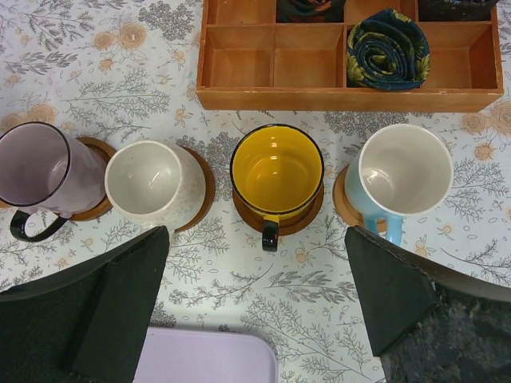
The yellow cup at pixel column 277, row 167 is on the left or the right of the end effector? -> My answer: right.
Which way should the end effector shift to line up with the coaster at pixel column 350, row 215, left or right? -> It's right for the coaster at pixel column 350, row 215.
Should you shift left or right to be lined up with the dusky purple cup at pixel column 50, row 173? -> From what I can see, left.
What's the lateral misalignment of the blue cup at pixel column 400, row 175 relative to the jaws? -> It comes to 0.158 m right.
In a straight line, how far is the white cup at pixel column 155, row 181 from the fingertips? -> It's 0.261 m.
